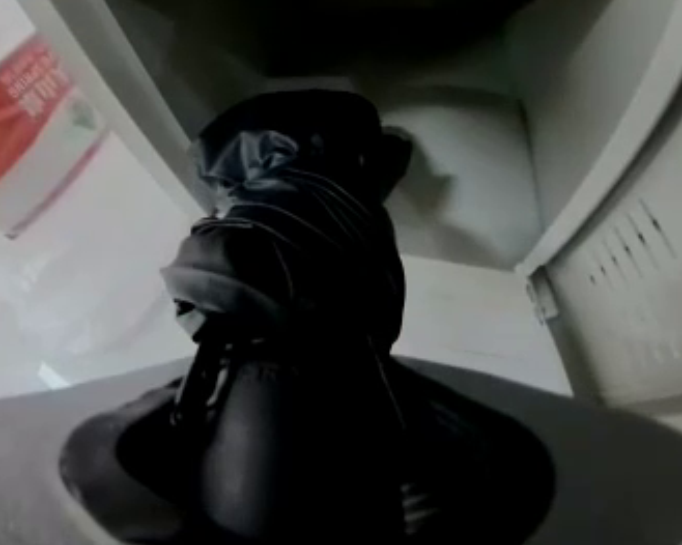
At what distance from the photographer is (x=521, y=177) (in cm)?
24.4

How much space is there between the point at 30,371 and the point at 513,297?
52.5 centimetres

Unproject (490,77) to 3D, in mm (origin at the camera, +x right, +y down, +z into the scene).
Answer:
(171, -204, 289)

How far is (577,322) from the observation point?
17.0 cm

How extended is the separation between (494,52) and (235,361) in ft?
1.356

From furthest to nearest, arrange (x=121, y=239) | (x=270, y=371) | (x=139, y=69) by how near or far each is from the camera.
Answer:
(x=121, y=239) → (x=139, y=69) → (x=270, y=371)

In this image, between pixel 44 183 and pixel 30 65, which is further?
pixel 44 183

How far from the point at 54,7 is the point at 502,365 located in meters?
0.357

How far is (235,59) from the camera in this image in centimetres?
25.3

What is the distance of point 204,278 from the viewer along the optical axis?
0.311 feet

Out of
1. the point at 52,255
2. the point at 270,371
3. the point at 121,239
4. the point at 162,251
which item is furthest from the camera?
the point at 162,251

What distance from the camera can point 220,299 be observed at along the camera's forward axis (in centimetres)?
9.6

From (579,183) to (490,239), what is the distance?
7.8cm

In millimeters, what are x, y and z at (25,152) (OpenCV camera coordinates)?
(-206, -69, 134)

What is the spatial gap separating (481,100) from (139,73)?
308 mm

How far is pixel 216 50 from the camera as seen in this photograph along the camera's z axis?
225 millimetres

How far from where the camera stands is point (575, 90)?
0.160 metres

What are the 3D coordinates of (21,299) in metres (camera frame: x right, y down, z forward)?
(-0.284, 0.041, 0.205)

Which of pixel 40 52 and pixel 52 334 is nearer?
pixel 40 52

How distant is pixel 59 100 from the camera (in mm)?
141

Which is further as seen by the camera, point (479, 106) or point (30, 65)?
point (479, 106)

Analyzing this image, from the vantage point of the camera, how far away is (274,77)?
1.065 ft

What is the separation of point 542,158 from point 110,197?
1.164 feet
